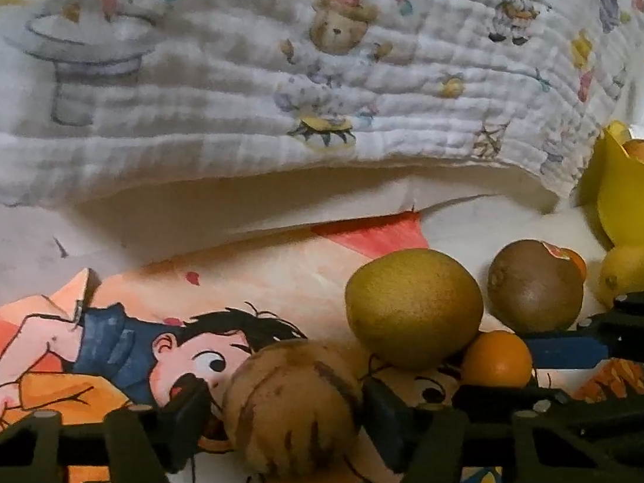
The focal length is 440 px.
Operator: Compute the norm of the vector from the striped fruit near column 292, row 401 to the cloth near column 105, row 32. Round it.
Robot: About 12 centimeters
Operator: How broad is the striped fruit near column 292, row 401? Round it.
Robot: About 5 centimeters
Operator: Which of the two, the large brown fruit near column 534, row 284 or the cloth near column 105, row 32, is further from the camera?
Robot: The large brown fruit
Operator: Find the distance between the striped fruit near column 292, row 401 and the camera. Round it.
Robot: About 13 centimeters
